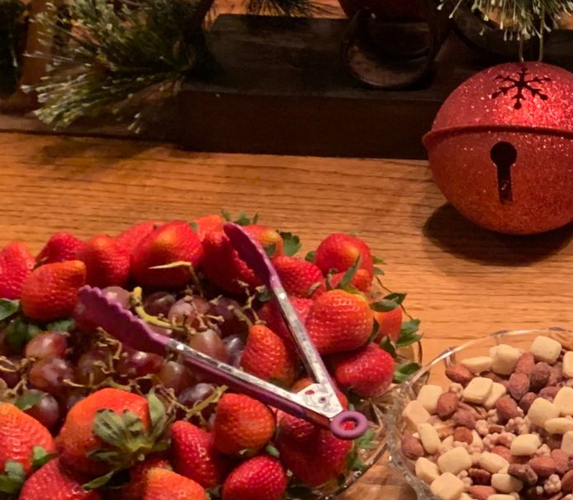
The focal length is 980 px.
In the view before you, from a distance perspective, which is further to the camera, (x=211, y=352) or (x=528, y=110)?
(x=528, y=110)

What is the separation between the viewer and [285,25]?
1.07 m

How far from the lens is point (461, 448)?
1.82 feet

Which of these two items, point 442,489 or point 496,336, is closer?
point 442,489

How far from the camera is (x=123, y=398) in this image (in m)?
0.54

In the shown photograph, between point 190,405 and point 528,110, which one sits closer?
point 190,405

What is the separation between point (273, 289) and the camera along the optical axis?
0.61 meters

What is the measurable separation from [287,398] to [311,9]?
0.66 metres

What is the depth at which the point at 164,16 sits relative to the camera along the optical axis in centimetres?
97

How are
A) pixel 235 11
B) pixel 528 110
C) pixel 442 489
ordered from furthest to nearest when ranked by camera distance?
1. pixel 235 11
2. pixel 528 110
3. pixel 442 489

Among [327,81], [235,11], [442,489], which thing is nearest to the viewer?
[442,489]

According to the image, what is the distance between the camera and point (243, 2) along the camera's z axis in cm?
112

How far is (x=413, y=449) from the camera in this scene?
56cm

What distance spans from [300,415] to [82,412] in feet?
0.39

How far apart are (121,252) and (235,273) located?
0.25 feet

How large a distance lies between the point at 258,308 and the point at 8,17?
602 millimetres

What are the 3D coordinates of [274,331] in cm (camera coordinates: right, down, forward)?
(-1, 5, 60)

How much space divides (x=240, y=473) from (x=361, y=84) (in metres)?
0.52

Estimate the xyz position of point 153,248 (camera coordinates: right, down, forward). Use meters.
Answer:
(-0.09, 0.00, 0.64)

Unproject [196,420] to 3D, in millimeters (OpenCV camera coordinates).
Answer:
(-52, 98, 563)

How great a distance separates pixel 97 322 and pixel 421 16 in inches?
22.0

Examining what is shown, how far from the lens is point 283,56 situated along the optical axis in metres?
1.01

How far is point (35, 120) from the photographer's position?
1.04 metres
